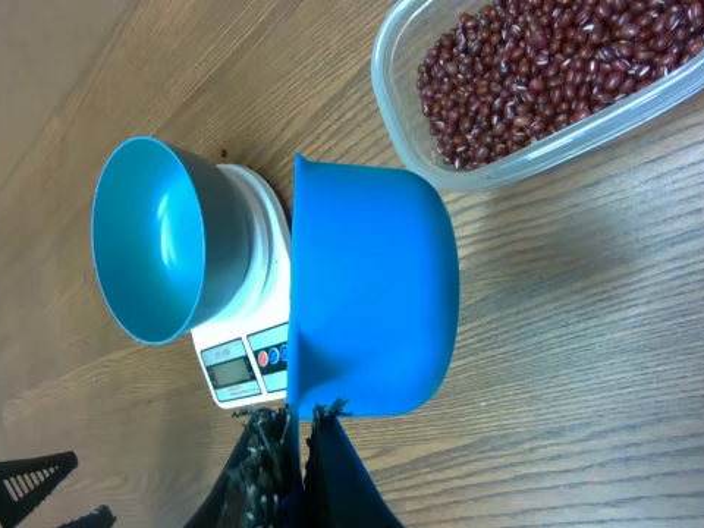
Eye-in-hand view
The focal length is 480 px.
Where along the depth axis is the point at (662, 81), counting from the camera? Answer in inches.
7.8 inches
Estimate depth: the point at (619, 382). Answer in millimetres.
281 millimetres
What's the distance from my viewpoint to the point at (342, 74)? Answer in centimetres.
37.3 centimetres
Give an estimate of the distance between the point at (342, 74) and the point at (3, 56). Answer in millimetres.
465 millimetres
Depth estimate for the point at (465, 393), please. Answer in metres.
0.334 metres
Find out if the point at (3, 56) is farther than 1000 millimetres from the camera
no
